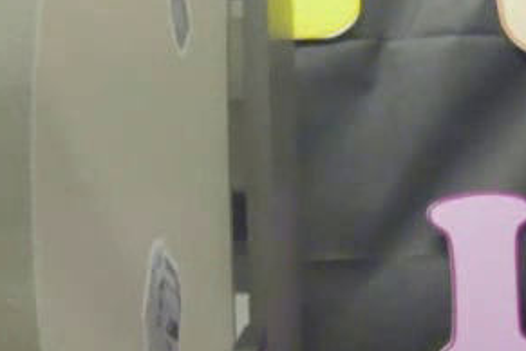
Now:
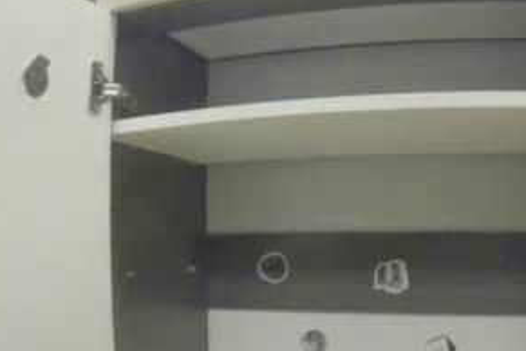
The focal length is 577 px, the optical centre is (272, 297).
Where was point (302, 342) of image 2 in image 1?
hidden
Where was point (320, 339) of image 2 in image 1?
hidden
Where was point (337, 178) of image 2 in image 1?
hidden
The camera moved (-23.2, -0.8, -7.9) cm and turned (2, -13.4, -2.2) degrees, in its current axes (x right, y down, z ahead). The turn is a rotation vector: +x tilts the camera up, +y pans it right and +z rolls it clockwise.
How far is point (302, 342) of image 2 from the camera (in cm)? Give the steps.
In image 1: hidden, so can't triangulate
Estimated depth ≈ 87.1 cm
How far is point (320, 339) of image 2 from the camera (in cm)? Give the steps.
In image 1: hidden, so can't triangulate
Estimated depth ≈ 86.1 cm
